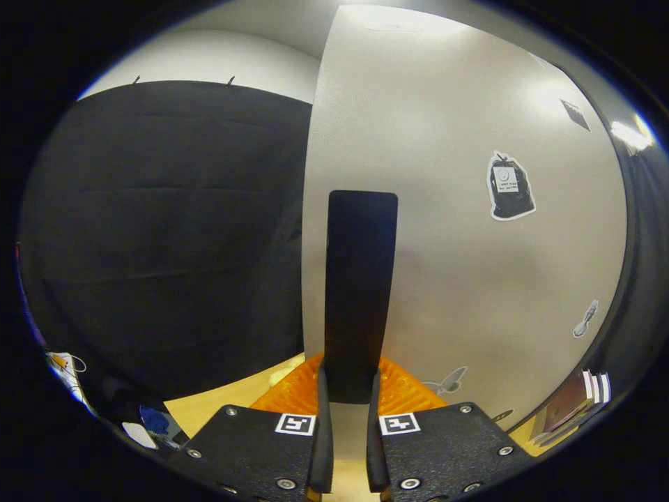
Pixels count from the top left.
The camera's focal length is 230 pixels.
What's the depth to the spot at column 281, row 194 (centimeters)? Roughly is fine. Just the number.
107
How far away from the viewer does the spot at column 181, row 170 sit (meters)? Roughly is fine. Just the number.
0.72
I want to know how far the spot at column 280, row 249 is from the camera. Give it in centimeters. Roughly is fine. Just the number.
107
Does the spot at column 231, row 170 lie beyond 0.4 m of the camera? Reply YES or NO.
YES
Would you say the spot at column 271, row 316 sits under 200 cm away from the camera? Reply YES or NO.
YES
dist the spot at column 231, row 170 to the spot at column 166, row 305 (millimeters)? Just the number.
704
